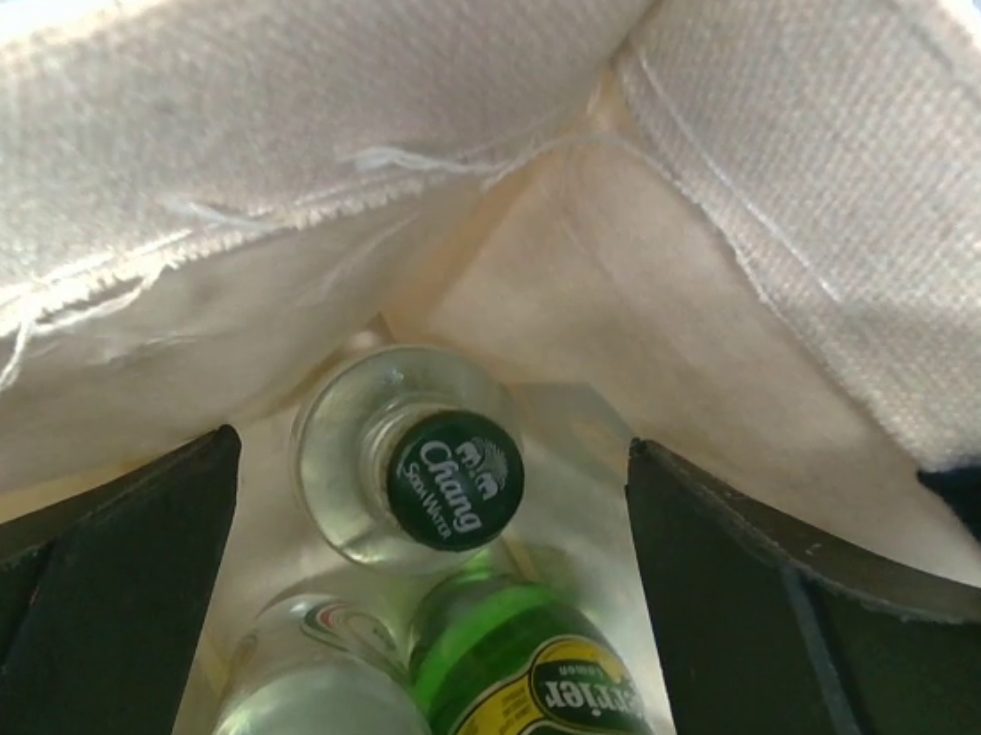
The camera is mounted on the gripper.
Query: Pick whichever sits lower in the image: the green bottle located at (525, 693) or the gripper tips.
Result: The green bottle located at (525, 693)
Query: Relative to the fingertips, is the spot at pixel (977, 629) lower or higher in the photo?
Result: Lower
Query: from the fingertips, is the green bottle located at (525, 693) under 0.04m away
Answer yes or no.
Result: No
